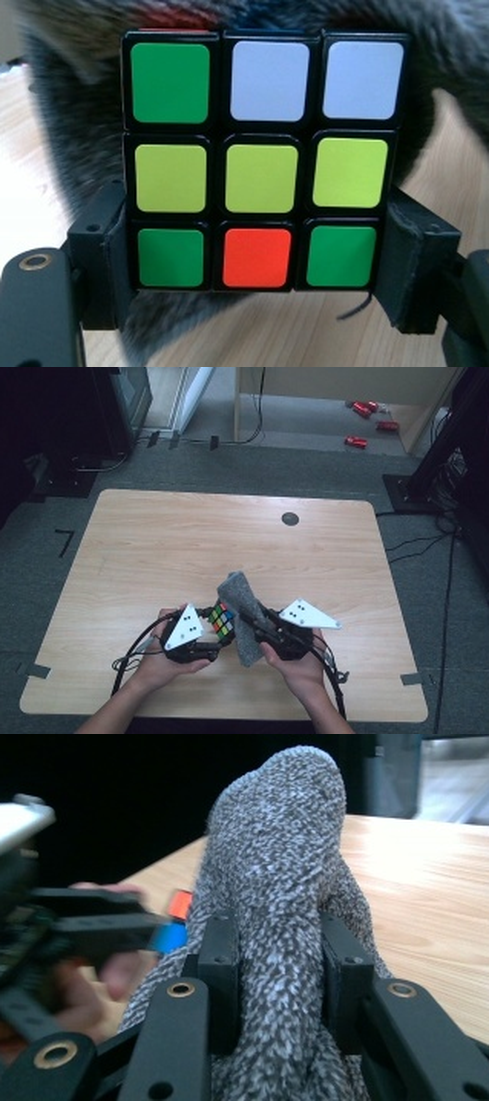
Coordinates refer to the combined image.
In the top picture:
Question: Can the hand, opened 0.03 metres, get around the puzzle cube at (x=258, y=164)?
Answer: No

